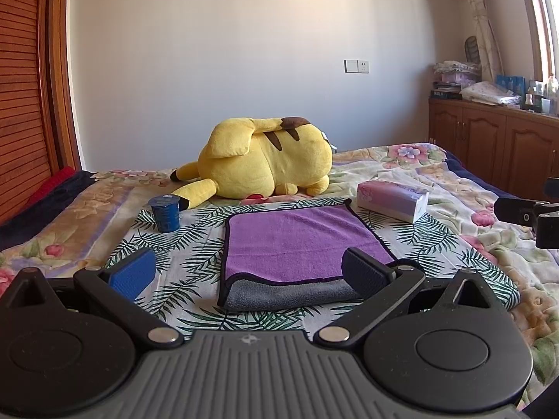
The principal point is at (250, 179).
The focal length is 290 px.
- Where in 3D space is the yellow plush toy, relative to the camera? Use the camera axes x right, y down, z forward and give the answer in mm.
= (-6, -68, 758)
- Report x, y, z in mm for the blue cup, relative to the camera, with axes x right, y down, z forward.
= (-172, 45, 558)
